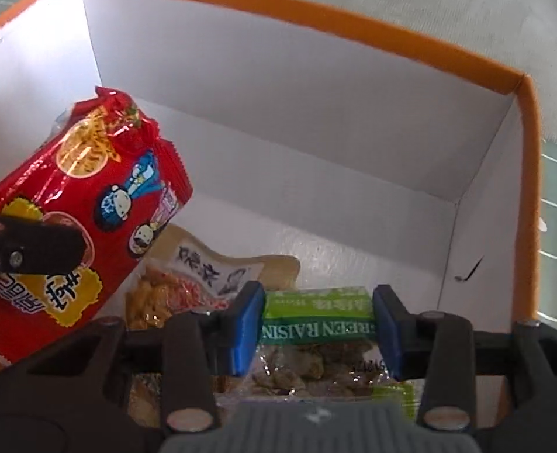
Operator: Can you tell me whether the spot at (473, 263) or the spot at (474, 0) is closer to the camera?
Robot: spot at (473, 263)
Operator: Can you tell me whether the spot at (133, 288) or the spot at (404, 370) is closer to the camera?
Robot: spot at (404, 370)
Operator: Can you tell me whether the spot at (27, 22) or the spot at (345, 300) is closer to the camera?
Robot: spot at (345, 300)
Operator: Please report the distance between the lens and the spot at (9, 163). [centimetres] Digits only.
Robot: 25.2
Operator: How far is it from the spot at (404, 370) over to the spot at (9, 163) in centimetres? Digits only.
Robot: 27.2
